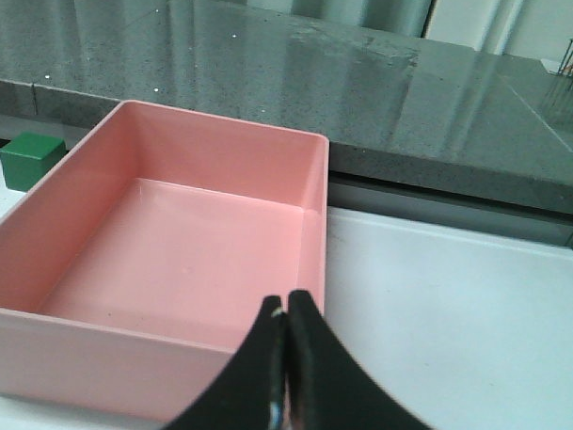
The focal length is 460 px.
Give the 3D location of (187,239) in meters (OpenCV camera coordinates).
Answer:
(-0.106, 0.026, 0.496)

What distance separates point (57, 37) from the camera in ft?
2.205

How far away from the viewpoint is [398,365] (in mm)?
415

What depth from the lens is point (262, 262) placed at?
48.8 centimetres

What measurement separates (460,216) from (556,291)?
0.440 feet

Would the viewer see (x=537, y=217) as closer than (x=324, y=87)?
Yes

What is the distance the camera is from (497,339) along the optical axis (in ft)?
1.513

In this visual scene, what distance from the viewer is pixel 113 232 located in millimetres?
486

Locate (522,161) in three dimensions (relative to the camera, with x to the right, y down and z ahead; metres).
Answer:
(0.296, -0.067, 0.586)

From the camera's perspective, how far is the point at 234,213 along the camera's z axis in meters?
0.550

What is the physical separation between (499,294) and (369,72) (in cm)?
44.1

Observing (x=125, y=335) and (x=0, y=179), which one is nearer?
(x=125, y=335)

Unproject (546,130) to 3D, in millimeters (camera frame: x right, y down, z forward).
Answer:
(385, -126, 693)

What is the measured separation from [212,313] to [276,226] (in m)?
0.154

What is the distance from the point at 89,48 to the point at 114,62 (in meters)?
0.060

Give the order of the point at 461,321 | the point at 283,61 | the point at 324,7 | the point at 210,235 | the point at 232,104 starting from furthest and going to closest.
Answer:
the point at 324,7, the point at 283,61, the point at 232,104, the point at 210,235, the point at 461,321

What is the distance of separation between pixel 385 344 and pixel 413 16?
0.884 metres

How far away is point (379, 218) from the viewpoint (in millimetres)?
599

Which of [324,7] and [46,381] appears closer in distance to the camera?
[46,381]

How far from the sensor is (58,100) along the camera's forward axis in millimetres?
540

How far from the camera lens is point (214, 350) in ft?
0.898

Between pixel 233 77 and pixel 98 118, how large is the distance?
0.206 m

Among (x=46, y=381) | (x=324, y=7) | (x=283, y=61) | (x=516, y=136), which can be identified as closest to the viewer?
(x=46, y=381)
